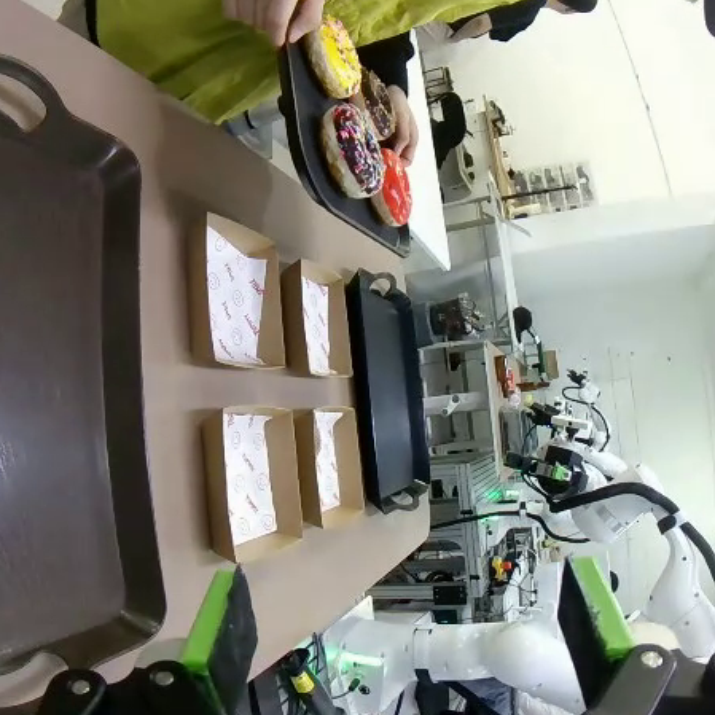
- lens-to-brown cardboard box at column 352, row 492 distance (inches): 32
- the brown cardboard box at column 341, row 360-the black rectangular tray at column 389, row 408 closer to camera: brown cardboard box
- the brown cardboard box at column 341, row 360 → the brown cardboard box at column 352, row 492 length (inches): 7
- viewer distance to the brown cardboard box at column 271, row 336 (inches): 25
